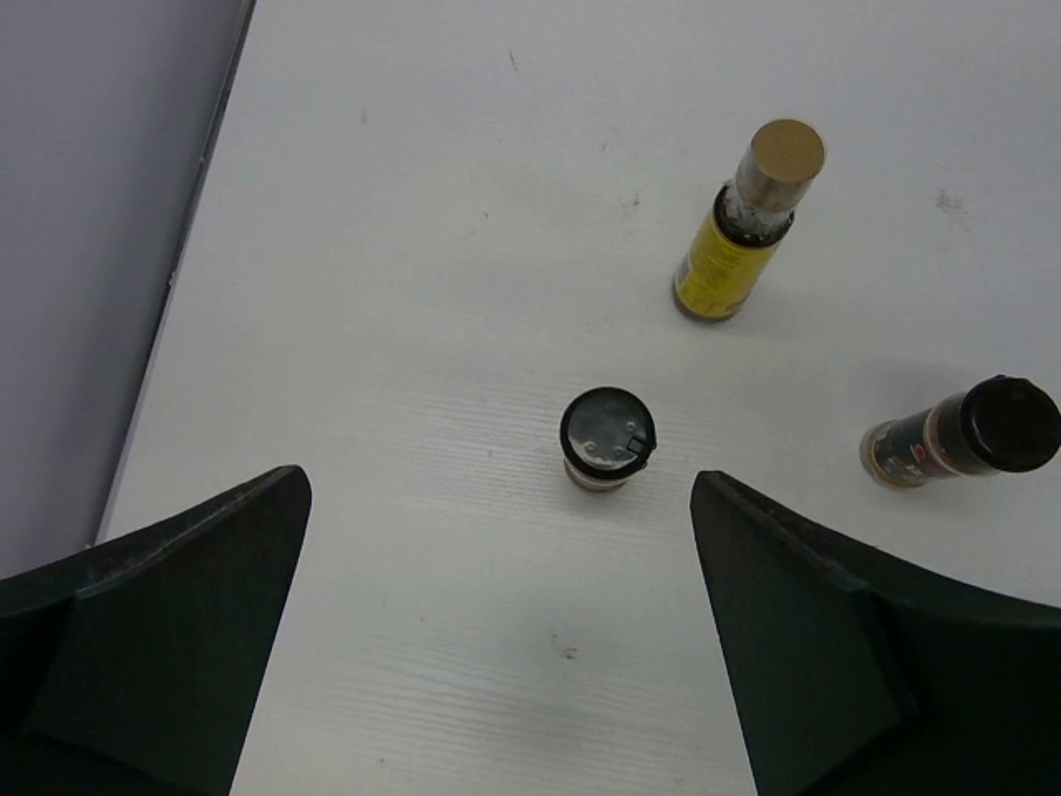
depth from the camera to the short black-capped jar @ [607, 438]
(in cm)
The depth is 27.3 cm.

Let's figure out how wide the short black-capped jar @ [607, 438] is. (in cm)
About 3.9 cm.

